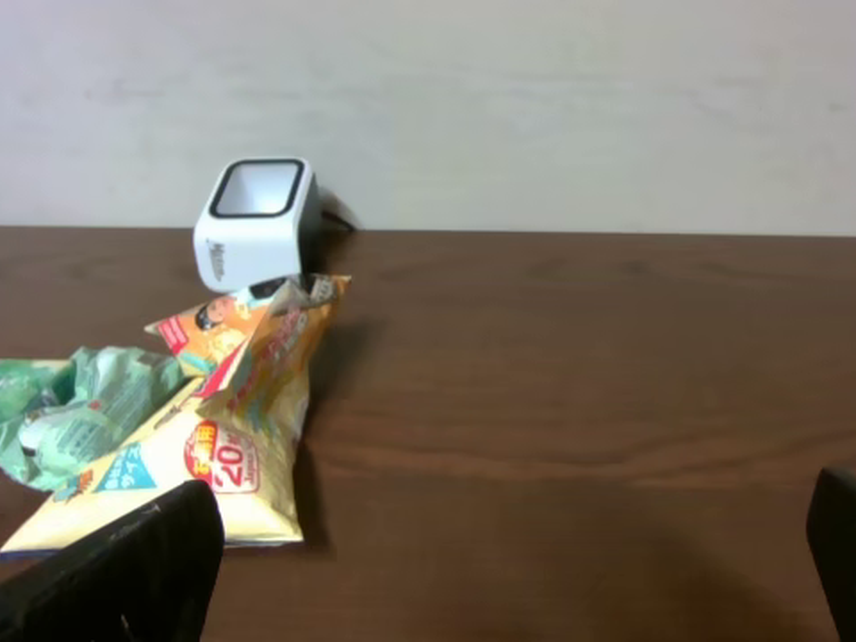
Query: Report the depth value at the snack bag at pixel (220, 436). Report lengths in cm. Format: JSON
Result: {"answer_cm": 26.3}
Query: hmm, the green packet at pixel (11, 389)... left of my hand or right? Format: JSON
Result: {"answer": "left"}
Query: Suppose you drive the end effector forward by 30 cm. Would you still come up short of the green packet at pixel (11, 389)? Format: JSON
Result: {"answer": false}
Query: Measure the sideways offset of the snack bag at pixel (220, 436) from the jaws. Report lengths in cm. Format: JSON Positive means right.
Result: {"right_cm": -13.0}
